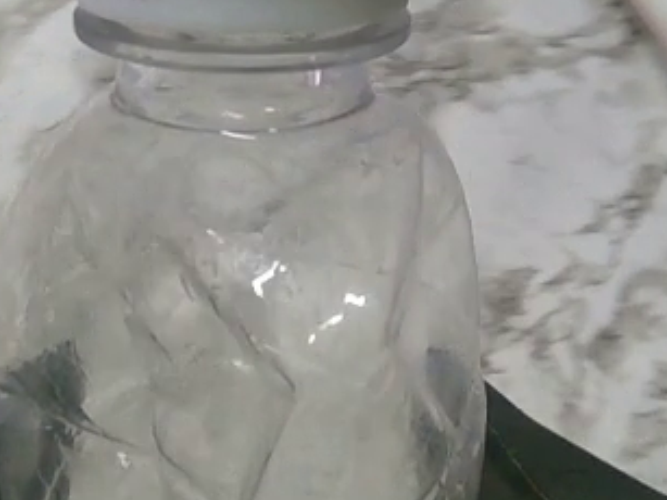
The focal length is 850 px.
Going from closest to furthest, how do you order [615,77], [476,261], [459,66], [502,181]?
[476,261], [502,181], [459,66], [615,77]

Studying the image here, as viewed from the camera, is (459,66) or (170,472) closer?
(170,472)

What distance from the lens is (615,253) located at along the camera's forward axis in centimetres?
46.1

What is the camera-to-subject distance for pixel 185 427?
0.077 meters

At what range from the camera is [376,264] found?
0.080 meters

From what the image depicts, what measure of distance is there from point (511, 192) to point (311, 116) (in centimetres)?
39.3

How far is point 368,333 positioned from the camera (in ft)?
0.256

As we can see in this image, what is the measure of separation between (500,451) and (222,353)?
4.0cm

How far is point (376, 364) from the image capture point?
78mm

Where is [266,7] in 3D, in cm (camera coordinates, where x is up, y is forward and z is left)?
(2.0, 6.9, 0.6)

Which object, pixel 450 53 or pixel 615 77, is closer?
pixel 450 53

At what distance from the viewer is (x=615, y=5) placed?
57.3 cm

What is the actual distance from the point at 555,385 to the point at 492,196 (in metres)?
0.104

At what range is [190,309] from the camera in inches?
2.96

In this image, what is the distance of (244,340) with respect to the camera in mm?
75

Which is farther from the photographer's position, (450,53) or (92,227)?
(450,53)

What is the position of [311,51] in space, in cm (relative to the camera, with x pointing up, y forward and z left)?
(1.7, 7.2, 0.2)

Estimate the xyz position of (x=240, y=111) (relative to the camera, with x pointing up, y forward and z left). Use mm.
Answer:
(12, 74, 8)

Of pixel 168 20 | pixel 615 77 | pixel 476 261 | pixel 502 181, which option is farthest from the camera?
pixel 615 77

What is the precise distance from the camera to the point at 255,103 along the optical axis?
74 millimetres

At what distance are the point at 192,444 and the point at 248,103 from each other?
31 mm

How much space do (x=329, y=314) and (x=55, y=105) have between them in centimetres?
33.9
